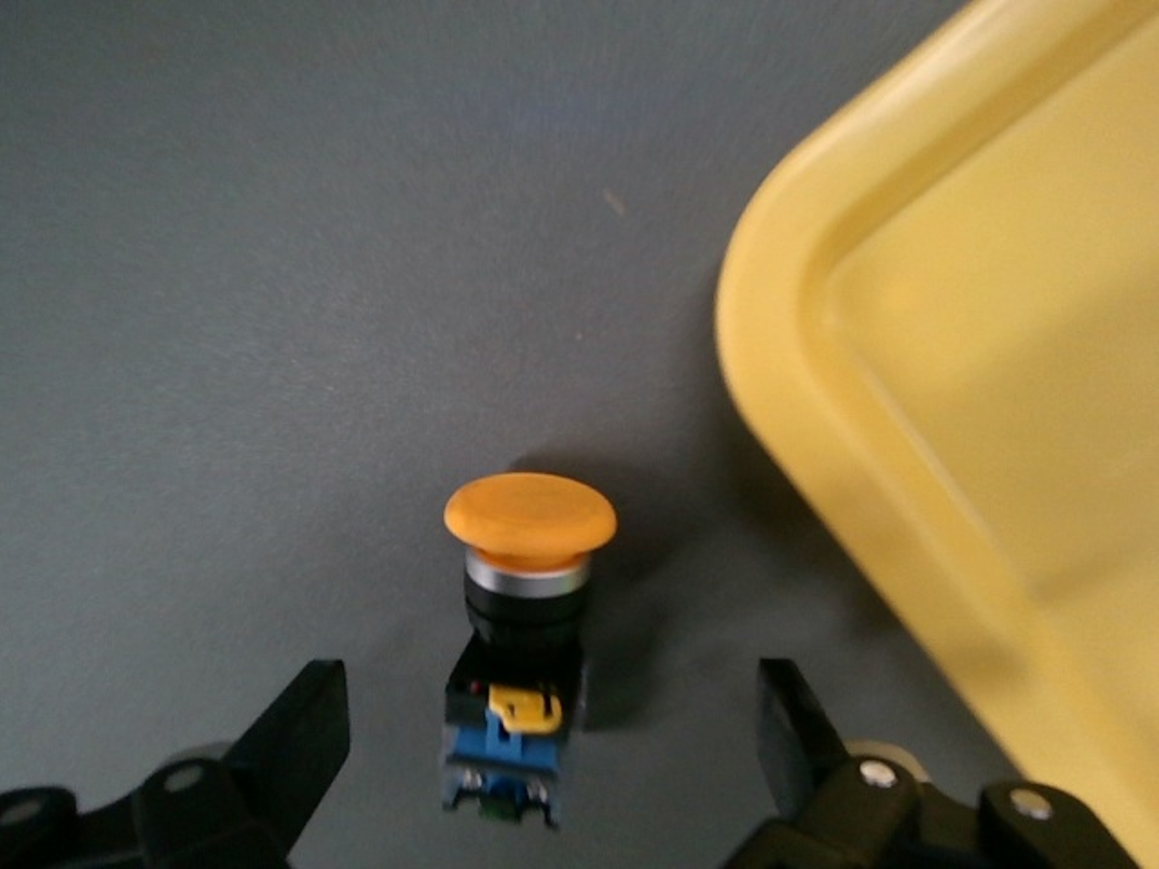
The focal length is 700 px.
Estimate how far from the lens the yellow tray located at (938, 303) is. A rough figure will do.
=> about 15cm
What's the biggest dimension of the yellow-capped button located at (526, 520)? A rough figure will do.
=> about 4cm
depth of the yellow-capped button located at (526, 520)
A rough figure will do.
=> about 15cm
